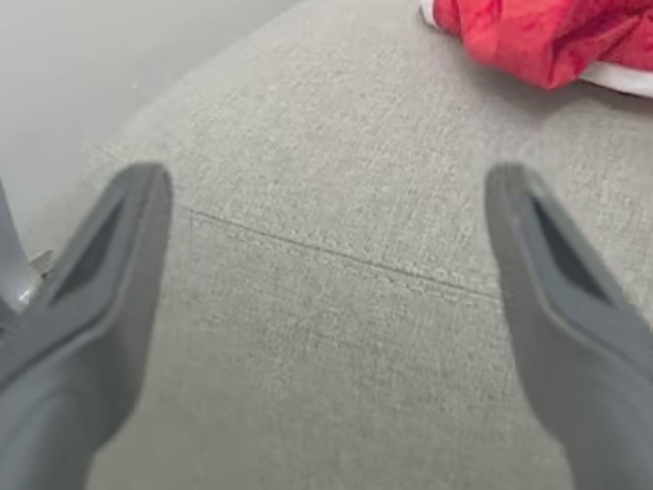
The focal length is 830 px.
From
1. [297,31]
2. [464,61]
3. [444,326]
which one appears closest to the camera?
[444,326]

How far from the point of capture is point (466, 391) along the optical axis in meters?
0.298

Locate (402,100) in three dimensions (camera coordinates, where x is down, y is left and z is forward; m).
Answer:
(-0.067, -0.036, 0.377)

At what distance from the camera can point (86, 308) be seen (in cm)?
8.4

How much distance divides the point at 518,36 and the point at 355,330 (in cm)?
14.0

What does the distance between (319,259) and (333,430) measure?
0.065 meters

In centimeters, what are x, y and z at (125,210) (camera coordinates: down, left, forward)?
(-0.4, 2.3, 9.5)

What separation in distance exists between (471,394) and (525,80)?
0.442ft

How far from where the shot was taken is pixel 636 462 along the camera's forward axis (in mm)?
64

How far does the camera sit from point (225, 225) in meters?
0.351

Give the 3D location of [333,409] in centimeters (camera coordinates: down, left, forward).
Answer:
(6.2, -0.3, 32.6)

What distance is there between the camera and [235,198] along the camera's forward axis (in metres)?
0.356

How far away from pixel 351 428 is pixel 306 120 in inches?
5.44

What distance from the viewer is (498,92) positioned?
370 millimetres

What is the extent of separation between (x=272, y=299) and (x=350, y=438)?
60 mm

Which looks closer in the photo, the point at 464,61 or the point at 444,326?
the point at 444,326

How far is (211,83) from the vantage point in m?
0.433

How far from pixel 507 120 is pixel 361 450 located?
0.486 ft

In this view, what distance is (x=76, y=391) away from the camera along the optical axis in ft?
0.268

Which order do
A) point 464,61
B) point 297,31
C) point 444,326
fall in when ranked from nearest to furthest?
point 444,326 → point 464,61 → point 297,31

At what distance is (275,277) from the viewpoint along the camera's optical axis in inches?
13.17

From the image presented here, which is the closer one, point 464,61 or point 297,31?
point 464,61
